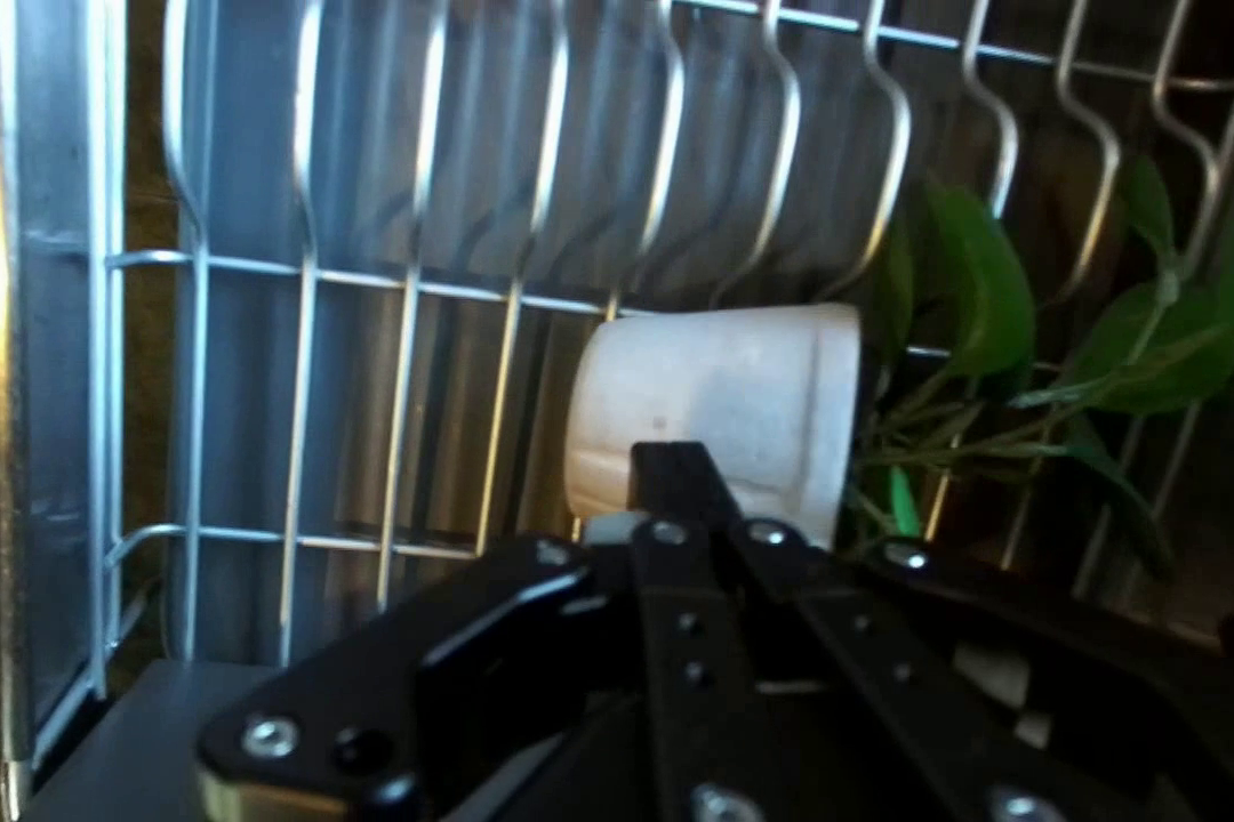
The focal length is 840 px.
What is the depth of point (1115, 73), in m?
0.248
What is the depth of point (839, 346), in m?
0.200
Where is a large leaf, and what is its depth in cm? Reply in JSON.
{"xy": [1144, 523], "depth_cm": 25.3}
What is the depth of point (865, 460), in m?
0.265
